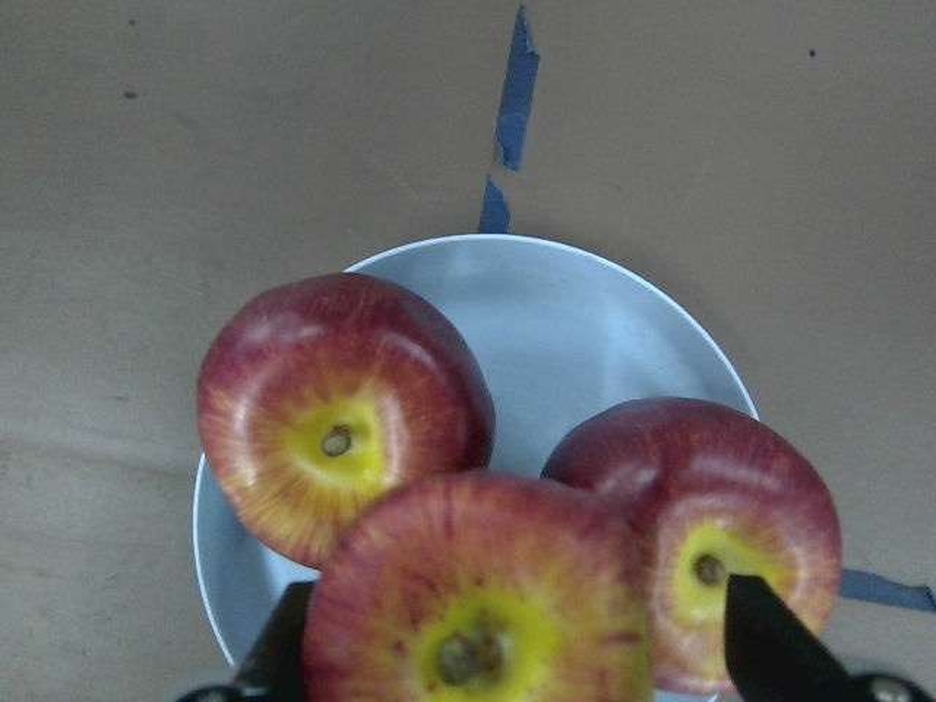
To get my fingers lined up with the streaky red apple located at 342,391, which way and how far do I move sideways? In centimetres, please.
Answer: That's 4.2 centimeters to the left.
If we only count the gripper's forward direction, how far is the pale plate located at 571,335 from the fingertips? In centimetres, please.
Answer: I'd say 7.0 centimeters.
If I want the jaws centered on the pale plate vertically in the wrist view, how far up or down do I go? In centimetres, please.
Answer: Offset is 5.7 centimeters up.
